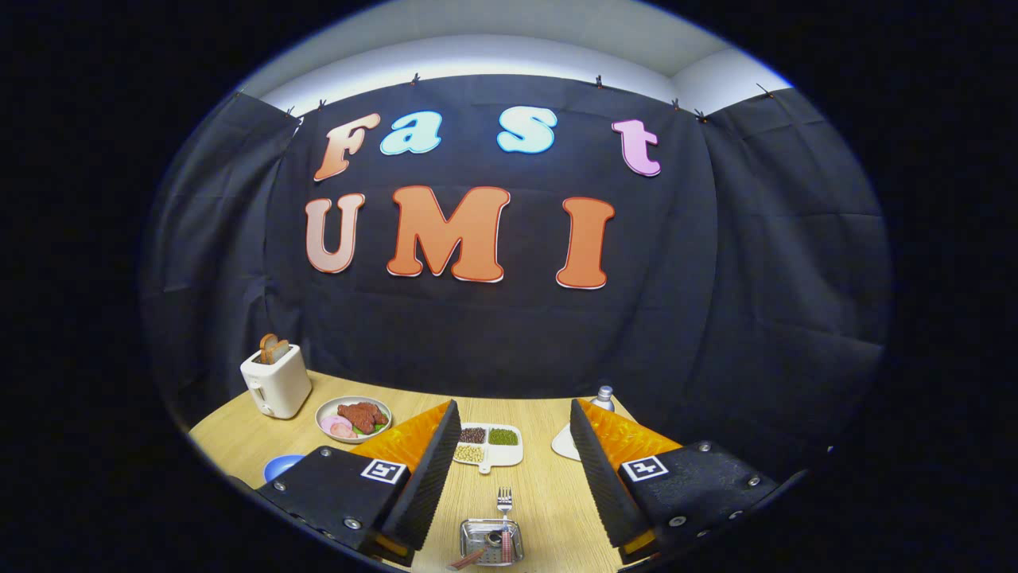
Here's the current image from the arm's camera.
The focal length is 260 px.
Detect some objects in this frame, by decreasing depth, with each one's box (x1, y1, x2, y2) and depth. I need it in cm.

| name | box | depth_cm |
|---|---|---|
| orange letter | [305, 193, 365, 273] | 72.2 |
| orange letter | [387, 186, 510, 283] | 70.0 |
| orange letter | [556, 197, 615, 290] | 69.0 |
| blue letter | [380, 111, 441, 155] | 63.9 |
| blue letter | [496, 106, 557, 154] | 63.9 |
| orange letter | [313, 113, 380, 181] | 62.8 |
| white divided plate | [551, 424, 581, 461] | 49.4 |
| plate of meat | [316, 396, 392, 444] | 47.1 |
| white divided plate | [453, 423, 523, 474] | 44.9 |

